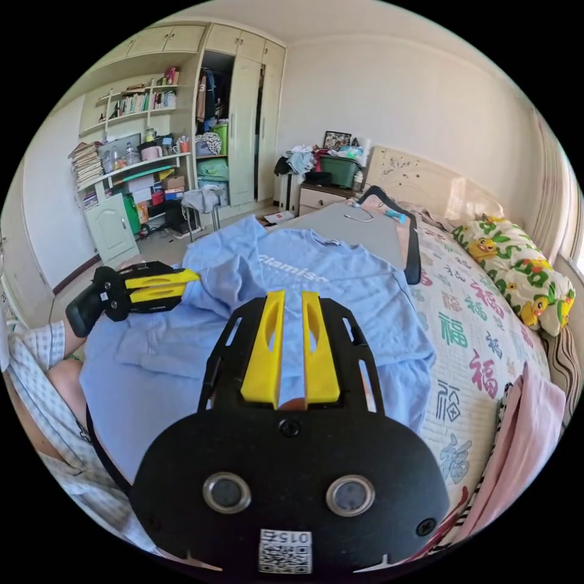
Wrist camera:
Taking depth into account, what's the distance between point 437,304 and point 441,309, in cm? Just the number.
2.0
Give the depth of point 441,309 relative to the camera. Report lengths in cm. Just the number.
33.6
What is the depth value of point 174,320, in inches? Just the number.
9.1
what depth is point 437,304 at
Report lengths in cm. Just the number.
35.1
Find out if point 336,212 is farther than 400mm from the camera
Yes
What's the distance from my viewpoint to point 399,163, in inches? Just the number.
48.7
